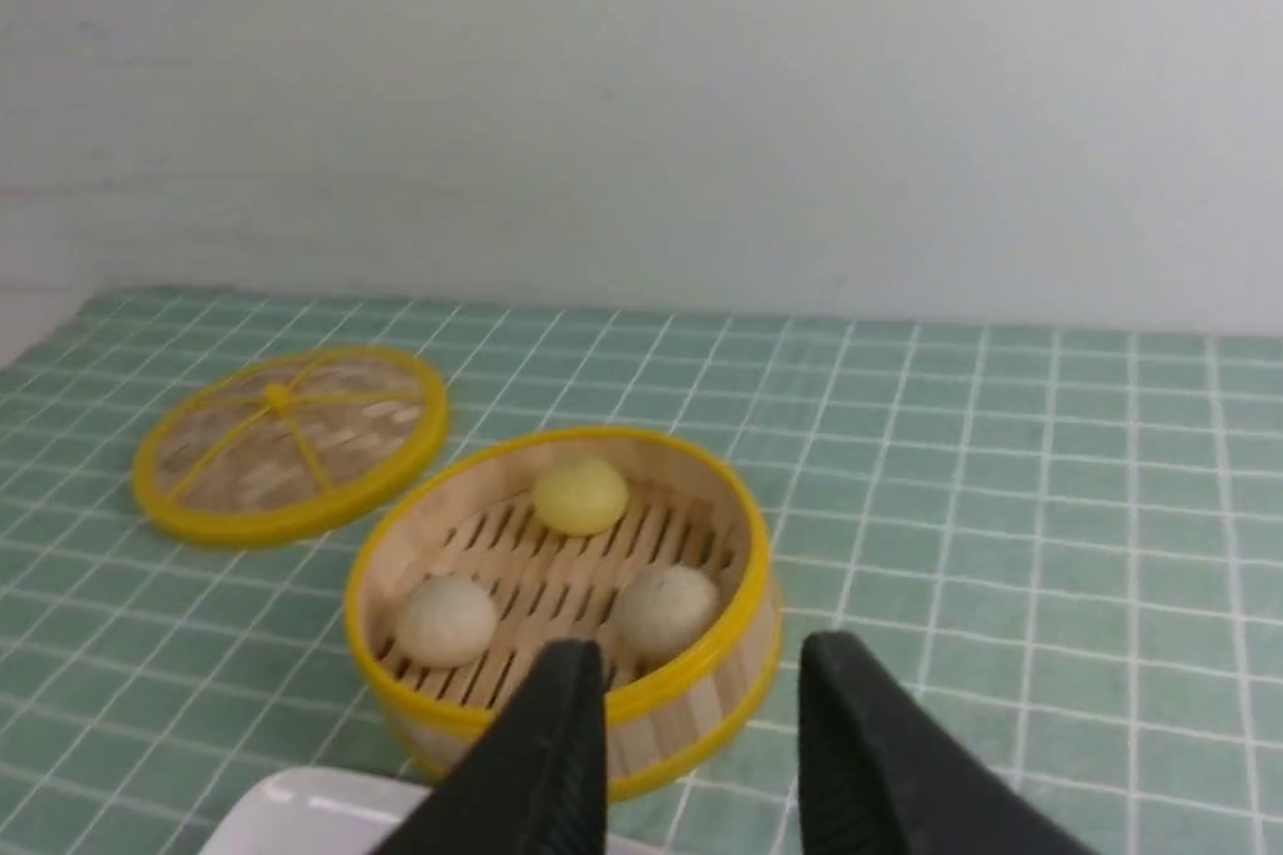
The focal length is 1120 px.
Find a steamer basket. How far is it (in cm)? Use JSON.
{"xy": [460, 530], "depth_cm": 67.7}
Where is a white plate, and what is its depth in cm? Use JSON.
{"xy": [317, 809], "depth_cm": 54.6}
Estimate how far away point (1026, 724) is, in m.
0.531
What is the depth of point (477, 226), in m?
0.917
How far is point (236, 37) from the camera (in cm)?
86.4
